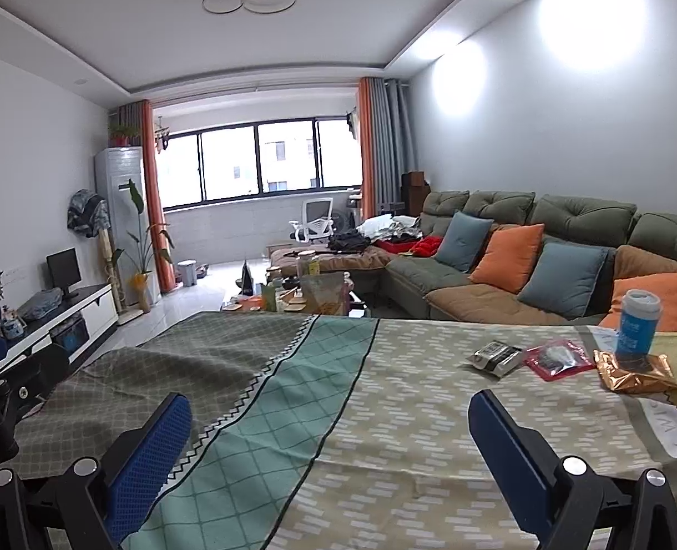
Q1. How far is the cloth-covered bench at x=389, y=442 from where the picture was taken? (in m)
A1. 0.23

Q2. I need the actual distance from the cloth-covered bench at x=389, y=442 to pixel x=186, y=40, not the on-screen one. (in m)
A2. 3.10

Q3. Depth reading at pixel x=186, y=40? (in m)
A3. 2.12

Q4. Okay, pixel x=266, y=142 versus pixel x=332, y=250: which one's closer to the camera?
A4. pixel x=332, y=250

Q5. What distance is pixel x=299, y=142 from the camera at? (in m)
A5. 4.93

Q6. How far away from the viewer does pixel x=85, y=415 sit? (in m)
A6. 0.24

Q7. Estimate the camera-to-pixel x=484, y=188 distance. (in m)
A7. 2.59

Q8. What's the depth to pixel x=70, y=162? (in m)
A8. 2.31

